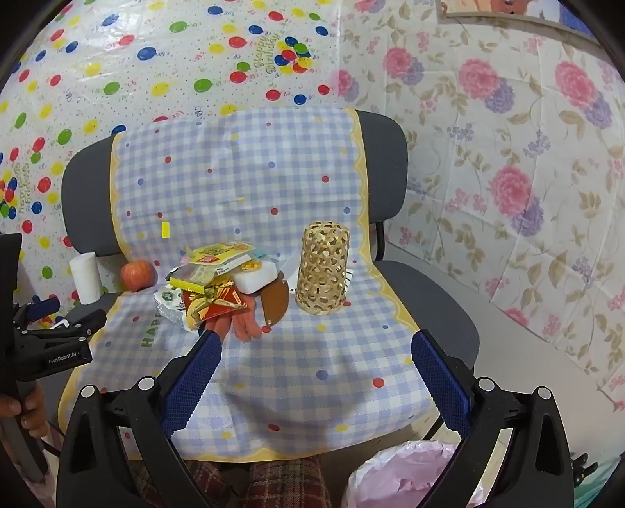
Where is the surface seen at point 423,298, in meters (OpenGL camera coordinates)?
(0.199, -0.059, -0.407)

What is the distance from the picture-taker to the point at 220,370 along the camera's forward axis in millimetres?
253

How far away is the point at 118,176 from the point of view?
0.329 m

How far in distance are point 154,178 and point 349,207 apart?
1.318 ft

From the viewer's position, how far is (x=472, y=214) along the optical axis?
0.480m

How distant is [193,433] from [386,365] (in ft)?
0.800

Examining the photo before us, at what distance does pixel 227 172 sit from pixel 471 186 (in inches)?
21.22

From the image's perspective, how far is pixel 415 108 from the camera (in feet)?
1.641

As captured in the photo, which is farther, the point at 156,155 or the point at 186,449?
the point at 156,155

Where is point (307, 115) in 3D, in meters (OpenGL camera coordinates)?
(-0.016, 0.315, -0.434)

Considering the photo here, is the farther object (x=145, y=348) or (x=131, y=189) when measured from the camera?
(x=131, y=189)

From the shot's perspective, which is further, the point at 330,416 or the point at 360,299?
the point at 360,299

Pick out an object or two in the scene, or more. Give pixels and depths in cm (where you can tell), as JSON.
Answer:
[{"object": "balloon sheet", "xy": [156, 59]}, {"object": "woven basket", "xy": [322, 270], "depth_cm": 32.6}]

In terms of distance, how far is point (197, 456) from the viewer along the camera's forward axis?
170mm

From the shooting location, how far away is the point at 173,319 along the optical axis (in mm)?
312

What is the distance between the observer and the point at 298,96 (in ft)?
2.068

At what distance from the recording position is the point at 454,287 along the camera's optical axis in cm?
57.5

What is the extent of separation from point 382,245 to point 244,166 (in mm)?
362
